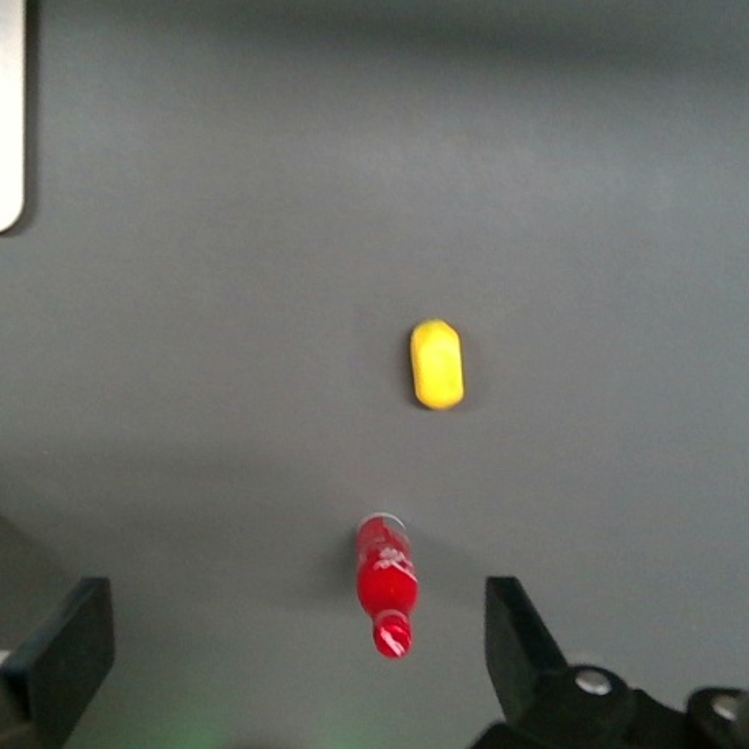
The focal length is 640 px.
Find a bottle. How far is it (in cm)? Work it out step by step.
Location: (386, 585)
Edge pixels: (357, 586), (416, 586)
Apparent size = 416 - 357 = 59 px
Actual size ≈ 4.9 cm
Distance = focal length * actual size / apparent size = 640 * 4.9 / 59 = 53.2 cm
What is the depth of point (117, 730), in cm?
68.2
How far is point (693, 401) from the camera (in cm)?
62.3
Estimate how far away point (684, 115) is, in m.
0.58
